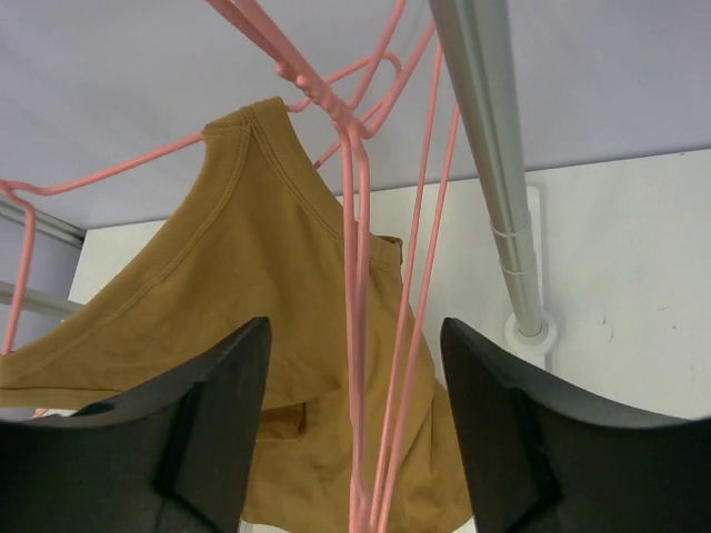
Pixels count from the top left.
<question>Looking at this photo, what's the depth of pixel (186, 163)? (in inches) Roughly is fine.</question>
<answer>24 inches</answer>
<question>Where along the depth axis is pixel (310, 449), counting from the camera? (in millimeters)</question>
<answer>537 millimeters</answer>
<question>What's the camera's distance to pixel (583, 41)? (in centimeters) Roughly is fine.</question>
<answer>39 centimeters</answer>
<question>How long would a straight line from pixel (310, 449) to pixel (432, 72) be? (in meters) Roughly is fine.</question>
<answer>0.45 meters</answer>
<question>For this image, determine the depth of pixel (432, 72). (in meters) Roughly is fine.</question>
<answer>0.42 meters</answer>
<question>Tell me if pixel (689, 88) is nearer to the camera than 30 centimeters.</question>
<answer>no</answer>
